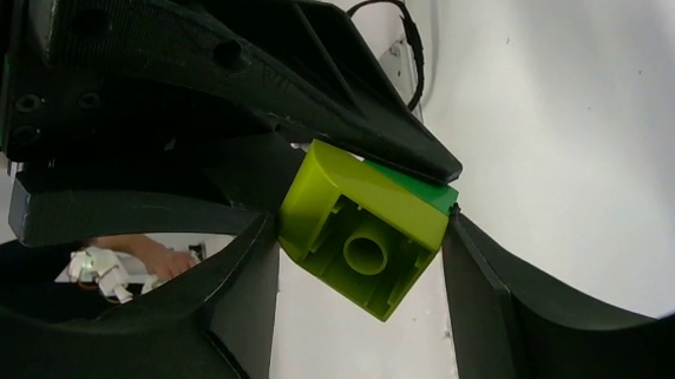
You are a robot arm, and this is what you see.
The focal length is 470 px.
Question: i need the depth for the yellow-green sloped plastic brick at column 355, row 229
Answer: 13.4 cm

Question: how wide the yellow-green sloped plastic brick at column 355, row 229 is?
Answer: 4.5 cm

